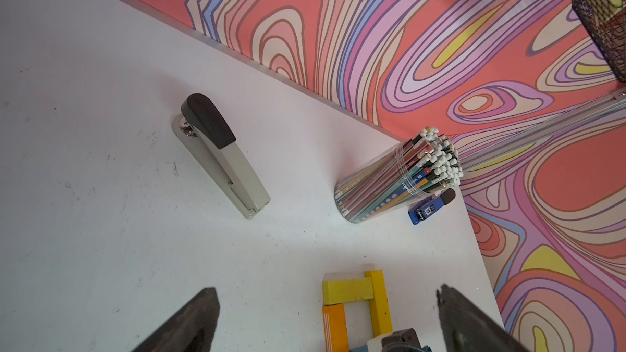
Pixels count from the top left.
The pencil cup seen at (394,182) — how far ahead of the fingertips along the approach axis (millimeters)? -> About 212 millimeters along the axis.
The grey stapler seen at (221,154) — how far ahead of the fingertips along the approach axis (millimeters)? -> About 179 millimeters along the axis.
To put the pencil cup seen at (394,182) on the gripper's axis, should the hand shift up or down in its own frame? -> You'd move down.
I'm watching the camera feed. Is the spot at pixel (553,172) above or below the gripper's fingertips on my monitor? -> The spot at pixel (553,172) appears above the gripper's fingertips in the picture.
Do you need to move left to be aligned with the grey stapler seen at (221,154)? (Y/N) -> Y
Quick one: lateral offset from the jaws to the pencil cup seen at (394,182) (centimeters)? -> 9.3 centimeters right, approximately.
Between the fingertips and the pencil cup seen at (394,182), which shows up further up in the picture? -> In the picture, the pencil cup seen at (394,182) appears further up.
